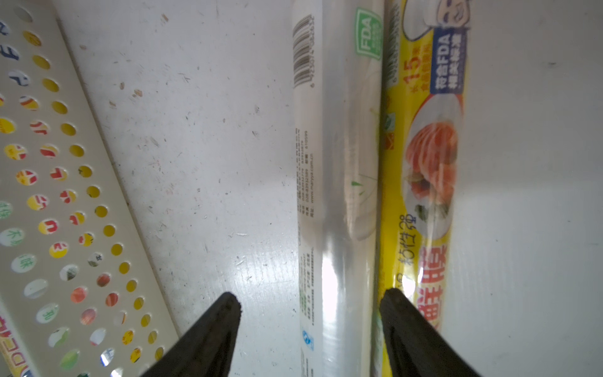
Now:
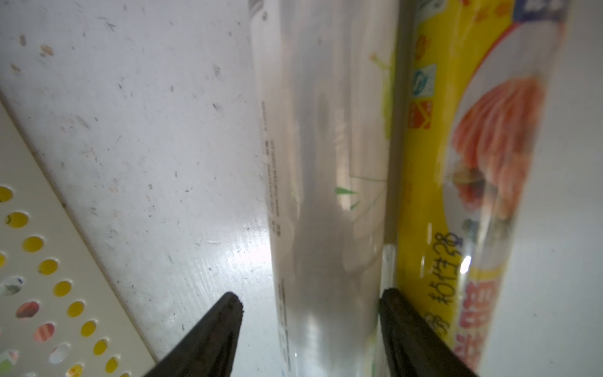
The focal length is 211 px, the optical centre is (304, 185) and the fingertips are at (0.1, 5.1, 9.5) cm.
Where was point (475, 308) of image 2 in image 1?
[429, 267]
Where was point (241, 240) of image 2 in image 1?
[264, 233]
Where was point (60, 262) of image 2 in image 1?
[124, 247]
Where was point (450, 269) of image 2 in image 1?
[410, 239]
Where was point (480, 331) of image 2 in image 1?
[434, 286]
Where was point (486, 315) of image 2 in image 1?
[438, 273]
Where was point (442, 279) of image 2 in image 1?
[405, 247]
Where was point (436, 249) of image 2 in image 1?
[401, 226]
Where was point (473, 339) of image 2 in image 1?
[430, 291]
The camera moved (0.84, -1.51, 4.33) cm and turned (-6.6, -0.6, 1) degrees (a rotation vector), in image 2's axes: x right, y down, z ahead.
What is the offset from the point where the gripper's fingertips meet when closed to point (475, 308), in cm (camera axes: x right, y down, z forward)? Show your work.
Match in image 1: (429, 267)
Lens distortion: small
Corrected for the turn = (429, 267) rotated by (6.6, 0.6, -1) degrees = (429, 238)
Disparity in y = 238 - 308 = -70 px
Pixels from centre = 238 - 185 = 53 px
Depth = (focal length * move down - pixels from centre * move ahead) / disparity = (211 * (-1.51) - 53 * 4.33) / (-70) = (-318.61 - 229.49) / (-70) = -548.1 / (-70) = 7.8 cm
Right of the camera: about 6.3 cm
Down from the camera: about 4.3 cm
From the fingertips = (right, down, depth) - fingertips = (6.3, 4.3, 7.8) - (0.1, 5.1, 9.5) = (6.2, -0.8, -1.7) cm
Between the fingers? no
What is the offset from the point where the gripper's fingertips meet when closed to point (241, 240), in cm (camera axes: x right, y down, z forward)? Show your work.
Match in image 1: (264, 233)
Lens distortion: small
Corrected for the turn = (264, 233) rotated by (6.6, 0.6, -1) degrees = (268, 209)
Disparity in y = 209 - 240 = -31 px
Pixels from centre = 209 - 185 = 24 px
Depth = (focal length * move down - pixels from centre * move ahead) / disparity = (211 * (-1.51) - 24 * 4.33) / (-31) = (-318.61 - 103.92) / (-31) = -422.53 / (-31) = 13.6 cm
Right of the camera: about -4.1 cm
Down from the camera: about 3.3 cm
From the fingertips = (right, down, depth) - fingertips = (-4.1, 3.3, 13.6) - (0.1, 5.1, 9.5) = (-4.2, -1.8, 4.1) cm
Between the fingers? no
